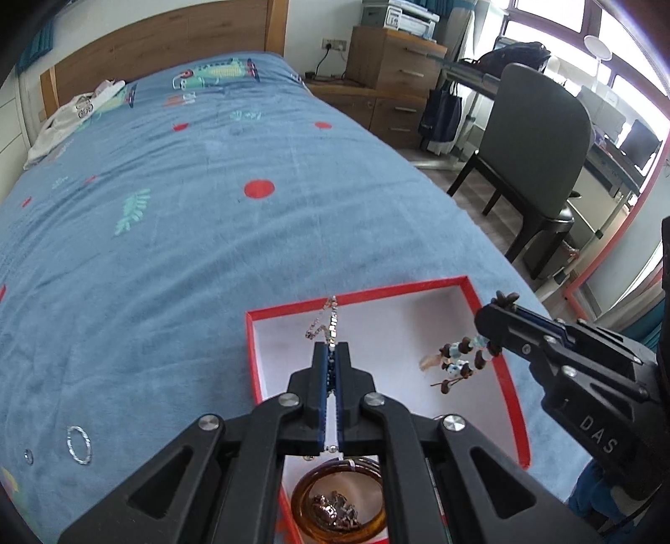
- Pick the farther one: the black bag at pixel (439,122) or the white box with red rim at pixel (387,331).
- The black bag.
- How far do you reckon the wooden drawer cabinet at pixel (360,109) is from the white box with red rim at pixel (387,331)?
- 148.2 cm.
